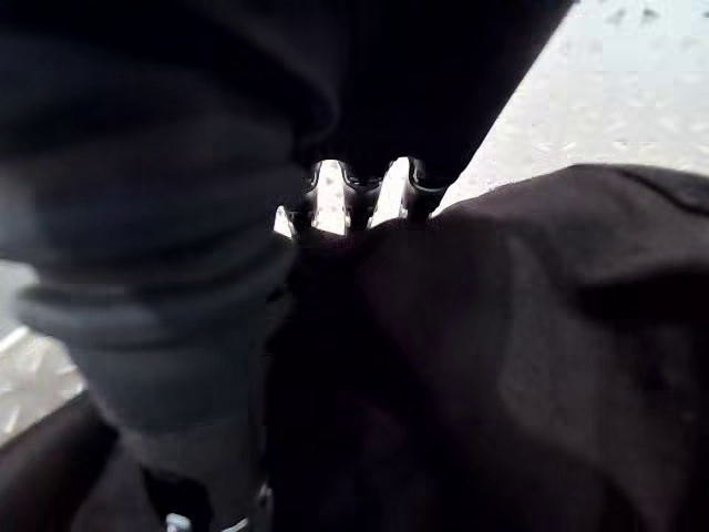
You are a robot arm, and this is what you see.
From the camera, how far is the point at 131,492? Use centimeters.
8.3 cm
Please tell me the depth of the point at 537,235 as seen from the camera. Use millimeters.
146 mm
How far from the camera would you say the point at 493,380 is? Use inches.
4.8 in
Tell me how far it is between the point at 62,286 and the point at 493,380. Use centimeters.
12.7 cm
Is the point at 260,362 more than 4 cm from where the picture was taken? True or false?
True
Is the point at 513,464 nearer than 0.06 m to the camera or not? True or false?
False
